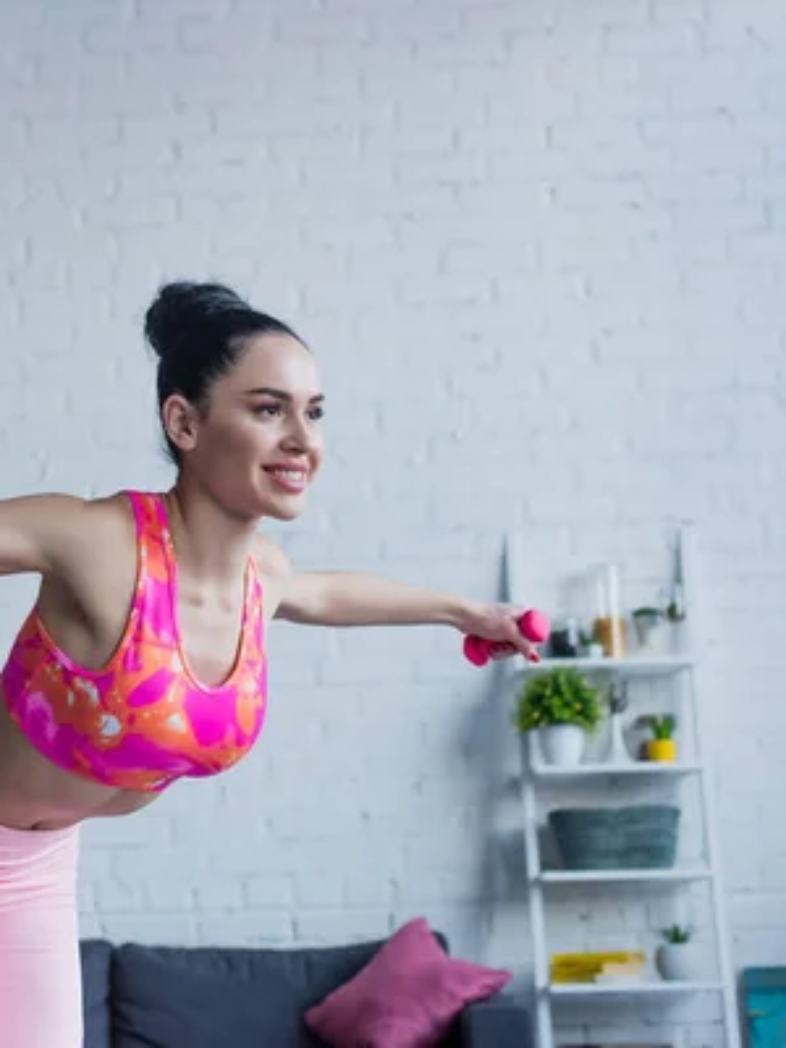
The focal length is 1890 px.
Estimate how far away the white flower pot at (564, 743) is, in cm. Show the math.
Opposite edges: (538, 743), (585, 743)
Real size ≈ 11.4 cm
Size in pixels = 585 - 538 = 47 px
Depth = focal length * real size / size in pixels = 1890 * 11.4 / 47 = 458.4 cm
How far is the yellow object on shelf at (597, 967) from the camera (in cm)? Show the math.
Opposite edges: (549, 968), (644, 964)
Real size ≈ 23.1 cm
Size in pixels = sqrt((644 - 549)^2 + (968 - 964)^2) = 95 px
Depth = focal length * real size / size in pixels = 1890 * 23.1 / 95 = 459.6 cm
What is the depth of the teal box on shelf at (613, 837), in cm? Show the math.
Opposite edges: (551, 837), (678, 835)
Real size ≈ 30.9 cm
Size in pixels = sqrt((678 - 551)^2 + (837 - 835)^2) = 127 px
Depth = focal length * real size / size in pixels = 1890 * 30.9 / 127 = 459.9 cm
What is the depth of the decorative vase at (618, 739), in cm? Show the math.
Opposite edges: (612, 713), (620, 763)
Real size ≈ 12.7 cm
Size in pixels = sqrt((620 - 612)^2 + (763 - 713)^2) = 51 px
Depth = focal length * real size / size in pixels = 1890 * 12.7 / 51 = 470.6 cm
